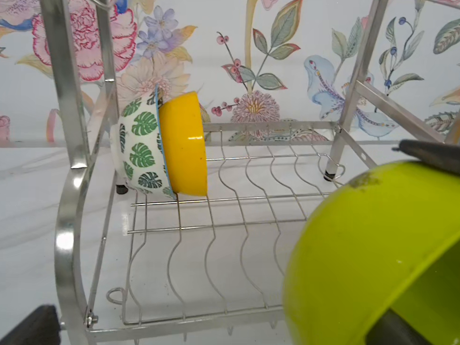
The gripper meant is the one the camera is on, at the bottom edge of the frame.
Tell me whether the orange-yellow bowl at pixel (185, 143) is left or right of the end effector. Left, no doubt.
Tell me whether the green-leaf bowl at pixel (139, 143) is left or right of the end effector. Left, no doubt.
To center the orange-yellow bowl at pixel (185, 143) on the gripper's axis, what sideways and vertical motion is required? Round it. The alignment correction needed for the orange-yellow bowl at pixel (185, 143) in gripper coordinates is 0.02 metres to the left and 0.05 metres down.
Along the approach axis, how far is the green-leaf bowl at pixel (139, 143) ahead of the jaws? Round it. The green-leaf bowl at pixel (139, 143) is 0.21 metres ahead.
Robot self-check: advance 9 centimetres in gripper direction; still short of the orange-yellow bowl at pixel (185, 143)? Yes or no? Yes
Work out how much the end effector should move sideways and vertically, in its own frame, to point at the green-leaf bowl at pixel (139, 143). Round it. The alignment correction needed for the green-leaf bowl at pixel (139, 143) in the gripper's frame is 0.06 metres to the left and 0.04 metres down.
